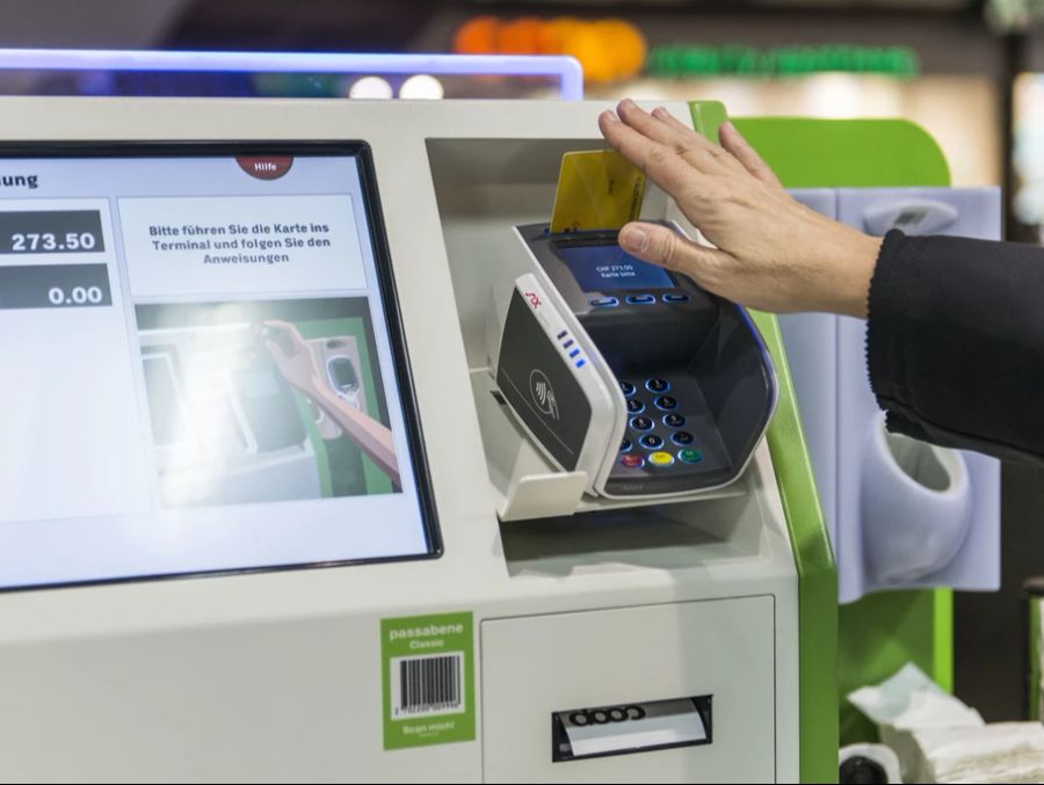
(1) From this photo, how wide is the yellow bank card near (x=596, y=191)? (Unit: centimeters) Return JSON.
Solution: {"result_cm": 5.7}
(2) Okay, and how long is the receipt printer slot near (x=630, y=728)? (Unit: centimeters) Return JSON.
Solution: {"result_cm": 8.5}
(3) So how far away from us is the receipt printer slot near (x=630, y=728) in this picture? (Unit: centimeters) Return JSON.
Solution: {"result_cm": 96.2}
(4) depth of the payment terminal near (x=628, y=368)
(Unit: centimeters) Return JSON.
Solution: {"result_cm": 101.8}
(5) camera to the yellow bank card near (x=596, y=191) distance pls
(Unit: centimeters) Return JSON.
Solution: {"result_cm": 103.8}
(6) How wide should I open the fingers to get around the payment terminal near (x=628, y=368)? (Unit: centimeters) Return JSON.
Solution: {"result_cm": 12.5}
